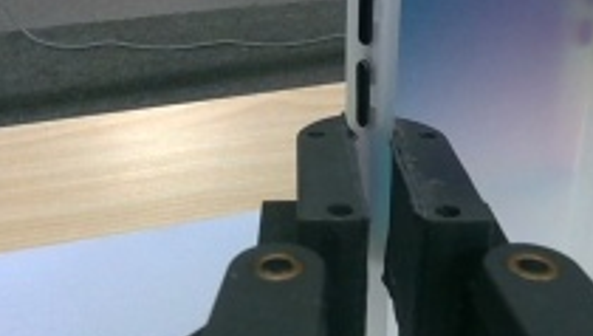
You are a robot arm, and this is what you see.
distance from the phone case at (509, 1) to the spot at (571, 49)? -> 19 millimetres.
How far is the phone case at (509, 1) from me, looking through this camera? -> 118 millimetres.
Work out how far the spot at (69, 21) is from the spot at (1, 114). -> 346 millimetres.
Estimate how far from the lens the spot at (450, 278) is. -> 72 millimetres.
